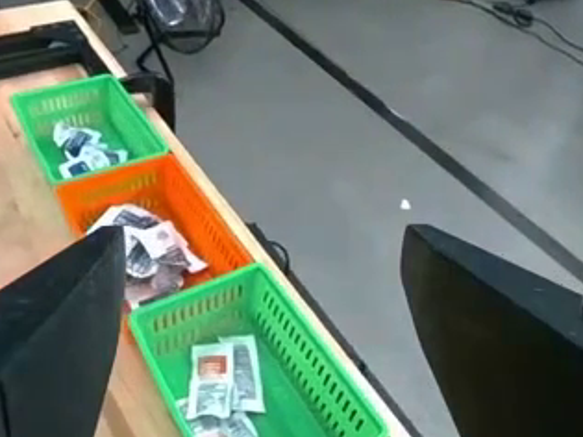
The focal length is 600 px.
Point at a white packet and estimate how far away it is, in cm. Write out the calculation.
Position in the image: (211, 378)
Edges: (209, 413), (213, 344)
Size in the image = sqrt((213 - 209)^2 + (413 - 344)^2) = 69 px
Real size: about 5.0 cm
Distance from the camera = focal length * real size / size in the image = 600 * 5.0 / 69 = 43.5 cm
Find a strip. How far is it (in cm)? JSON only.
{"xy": [511, 215], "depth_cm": 184.7}
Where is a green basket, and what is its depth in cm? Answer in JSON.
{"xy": [322, 428], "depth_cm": 41.1}
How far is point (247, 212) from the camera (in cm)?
177.7
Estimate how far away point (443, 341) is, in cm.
9.1
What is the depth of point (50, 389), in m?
0.070
